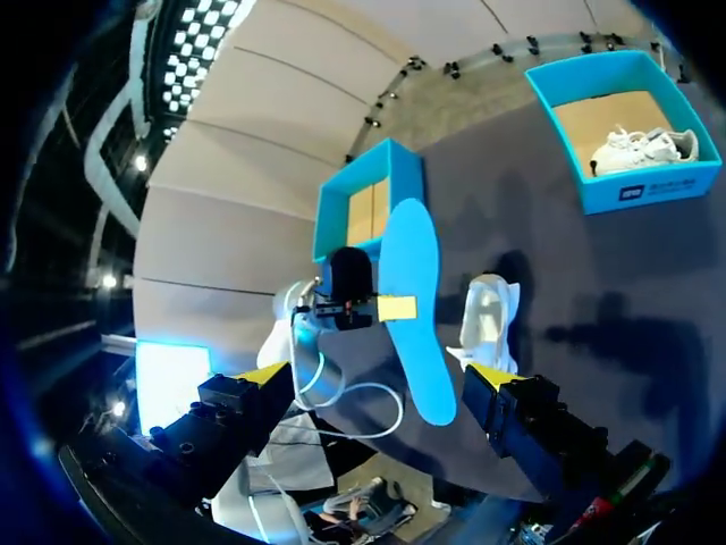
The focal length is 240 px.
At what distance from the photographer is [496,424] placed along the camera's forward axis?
0.075m

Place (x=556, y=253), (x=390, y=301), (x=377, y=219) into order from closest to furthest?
(x=390, y=301)
(x=556, y=253)
(x=377, y=219)

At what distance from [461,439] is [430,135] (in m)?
1.983

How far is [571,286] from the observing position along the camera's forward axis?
13.75 inches

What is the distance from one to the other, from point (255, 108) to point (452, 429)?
256.8cm

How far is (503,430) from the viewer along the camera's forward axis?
0.069 metres

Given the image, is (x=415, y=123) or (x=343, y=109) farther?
(x=343, y=109)

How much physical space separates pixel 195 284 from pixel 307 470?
1.495 meters

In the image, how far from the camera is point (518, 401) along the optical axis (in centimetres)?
6.6

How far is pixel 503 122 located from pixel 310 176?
6.532ft

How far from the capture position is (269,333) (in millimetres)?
1884

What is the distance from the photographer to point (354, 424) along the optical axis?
0.754m

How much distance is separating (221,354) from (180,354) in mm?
394

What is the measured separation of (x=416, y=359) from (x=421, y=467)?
0.534 m

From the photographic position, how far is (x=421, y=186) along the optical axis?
641mm

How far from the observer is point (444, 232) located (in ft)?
1.931

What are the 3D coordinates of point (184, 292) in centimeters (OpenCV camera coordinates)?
(-147.4, 10.0, 136.3)

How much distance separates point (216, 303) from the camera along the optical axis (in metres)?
1.550

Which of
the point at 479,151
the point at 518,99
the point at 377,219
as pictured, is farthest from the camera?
the point at 518,99

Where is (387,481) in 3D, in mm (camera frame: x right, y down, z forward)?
(68, 1730, 1496)

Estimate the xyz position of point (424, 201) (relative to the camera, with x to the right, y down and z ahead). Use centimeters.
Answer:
(12.8, -21.9, 64.3)

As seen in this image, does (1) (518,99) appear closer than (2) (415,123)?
Yes

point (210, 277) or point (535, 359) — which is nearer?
point (535, 359)
